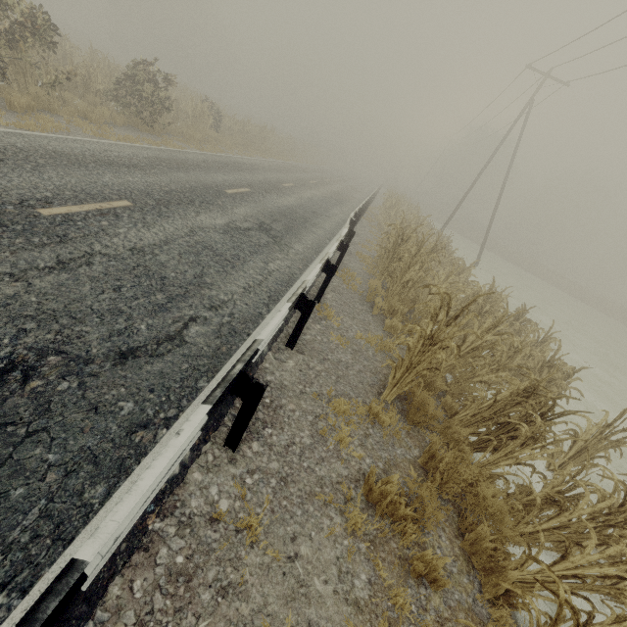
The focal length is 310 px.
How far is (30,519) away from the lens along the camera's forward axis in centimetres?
196

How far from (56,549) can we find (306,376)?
3038 mm

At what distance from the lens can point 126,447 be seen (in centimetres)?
255

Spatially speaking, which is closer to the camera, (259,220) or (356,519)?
(356,519)

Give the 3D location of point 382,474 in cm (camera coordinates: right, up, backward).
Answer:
(81, -188, -365)

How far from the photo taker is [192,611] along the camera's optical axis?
81.1 inches

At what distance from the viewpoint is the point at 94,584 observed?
1.91m

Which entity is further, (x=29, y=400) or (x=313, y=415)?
(x=313, y=415)

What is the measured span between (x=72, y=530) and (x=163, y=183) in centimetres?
785

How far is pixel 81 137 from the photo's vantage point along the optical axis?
9.04 meters

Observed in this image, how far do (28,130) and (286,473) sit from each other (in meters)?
10.2

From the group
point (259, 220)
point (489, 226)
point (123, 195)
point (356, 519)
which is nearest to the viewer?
point (356, 519)

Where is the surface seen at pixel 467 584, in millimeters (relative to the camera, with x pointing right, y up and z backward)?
(1491, -2618, -3029)

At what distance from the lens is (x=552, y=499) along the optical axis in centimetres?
434

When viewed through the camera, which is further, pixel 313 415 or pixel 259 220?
pixel 259 220

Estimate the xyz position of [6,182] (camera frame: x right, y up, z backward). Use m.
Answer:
(-4.76, 2.03, -4.86)

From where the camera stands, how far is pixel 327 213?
47.2 ft

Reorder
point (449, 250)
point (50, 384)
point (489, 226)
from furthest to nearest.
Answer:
point (489, 226) → point (449, 250) → point (50, 384)

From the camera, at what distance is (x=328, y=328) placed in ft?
19.6
